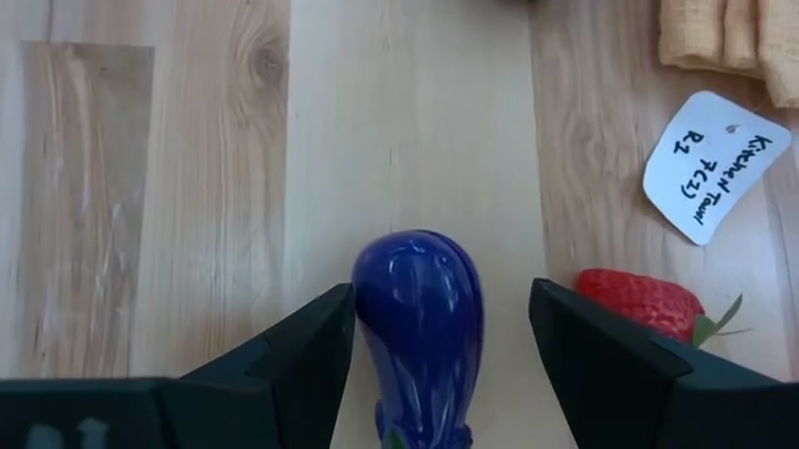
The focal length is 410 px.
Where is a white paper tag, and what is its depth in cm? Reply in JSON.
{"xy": [714, 165], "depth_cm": 14.8}
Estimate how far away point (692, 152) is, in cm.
14.9
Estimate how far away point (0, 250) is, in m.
0.120
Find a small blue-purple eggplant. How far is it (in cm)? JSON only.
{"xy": [418, 329], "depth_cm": 10.4}
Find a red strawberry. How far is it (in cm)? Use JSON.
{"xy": [637, 306], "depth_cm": 11.5}
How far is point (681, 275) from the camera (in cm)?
14.4
